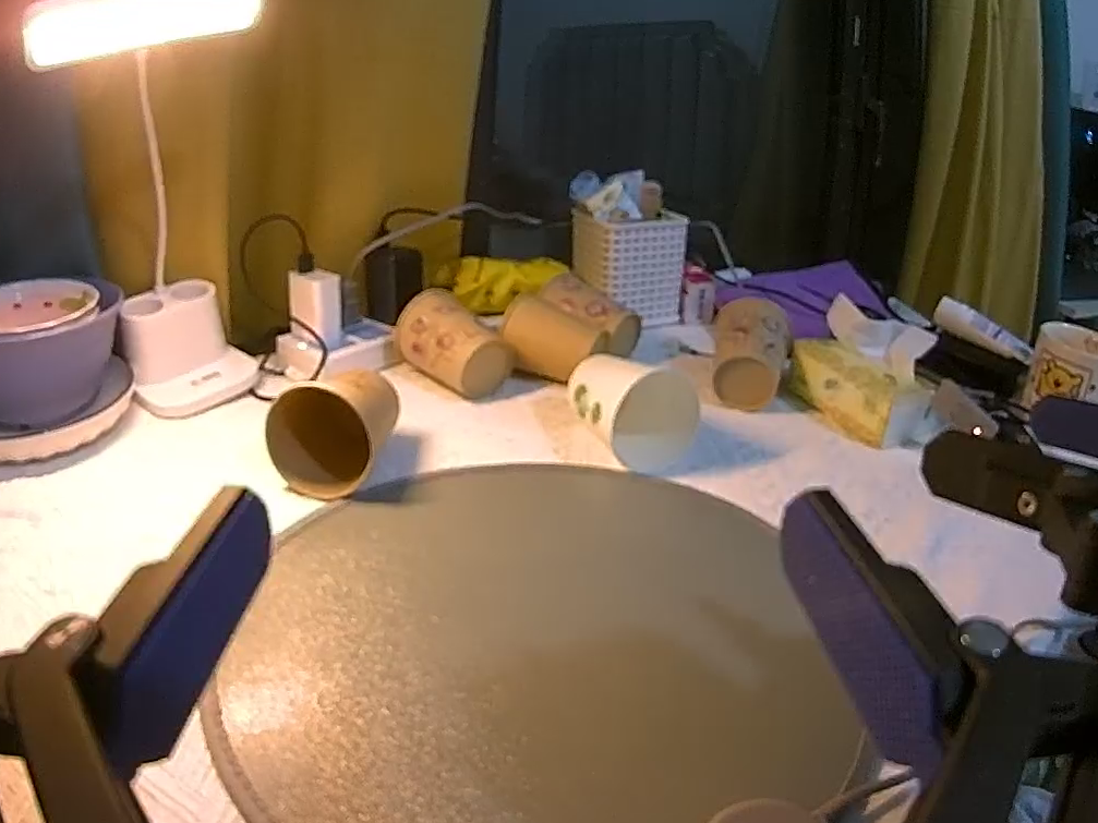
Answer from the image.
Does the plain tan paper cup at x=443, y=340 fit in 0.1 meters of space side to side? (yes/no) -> Yes.
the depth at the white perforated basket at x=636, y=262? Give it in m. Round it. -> 0.68 meters or so.
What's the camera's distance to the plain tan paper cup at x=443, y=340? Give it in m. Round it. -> Close to 0.53 meters.
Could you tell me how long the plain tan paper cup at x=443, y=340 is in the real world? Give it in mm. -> 102 millimeters end to end.
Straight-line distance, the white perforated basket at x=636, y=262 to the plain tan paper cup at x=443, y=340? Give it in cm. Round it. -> Just about 24 centimeters.
